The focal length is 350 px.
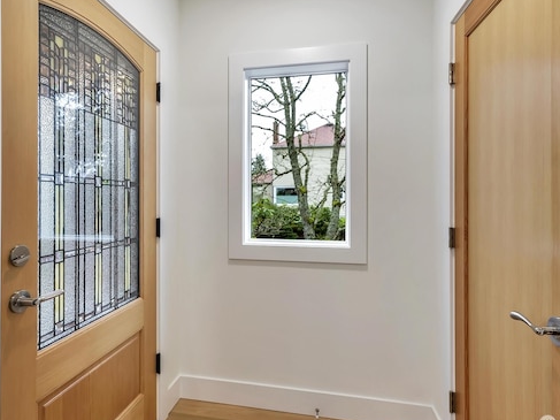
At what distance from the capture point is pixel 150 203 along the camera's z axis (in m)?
1.72

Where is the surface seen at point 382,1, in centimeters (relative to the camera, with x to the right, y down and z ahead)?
(54, -111, 185)

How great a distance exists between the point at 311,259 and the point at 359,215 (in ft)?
1.17

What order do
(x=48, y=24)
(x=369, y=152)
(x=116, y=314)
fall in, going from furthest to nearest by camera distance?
(x=369, y=152), (x=116, y=314), (x=48, y=24)

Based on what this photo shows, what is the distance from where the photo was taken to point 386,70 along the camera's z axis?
6.11 feet

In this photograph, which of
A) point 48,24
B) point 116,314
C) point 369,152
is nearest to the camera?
point 48,24

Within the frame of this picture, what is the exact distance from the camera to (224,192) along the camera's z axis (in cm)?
201

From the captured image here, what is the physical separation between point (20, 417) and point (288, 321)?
1301 mm

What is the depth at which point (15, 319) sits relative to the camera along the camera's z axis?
94 centimetres

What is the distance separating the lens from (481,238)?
1.40 metres

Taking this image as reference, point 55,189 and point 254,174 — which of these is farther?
point 254,174

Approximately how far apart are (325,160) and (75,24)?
1.37m

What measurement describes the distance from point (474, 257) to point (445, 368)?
2.00ft

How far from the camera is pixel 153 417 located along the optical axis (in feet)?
5.89

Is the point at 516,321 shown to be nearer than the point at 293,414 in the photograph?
Yes

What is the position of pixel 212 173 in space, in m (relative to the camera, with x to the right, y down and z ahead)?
(-0.40, -0.22, 2.02)

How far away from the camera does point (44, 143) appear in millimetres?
1067

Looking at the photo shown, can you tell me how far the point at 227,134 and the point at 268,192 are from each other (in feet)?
1.39

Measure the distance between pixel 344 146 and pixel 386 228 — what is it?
51cm

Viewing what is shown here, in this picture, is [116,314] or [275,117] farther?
[275,117]

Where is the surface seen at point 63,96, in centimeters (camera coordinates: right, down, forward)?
(-76, -40, 115)

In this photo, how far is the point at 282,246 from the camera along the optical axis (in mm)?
1980

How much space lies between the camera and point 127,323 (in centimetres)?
155
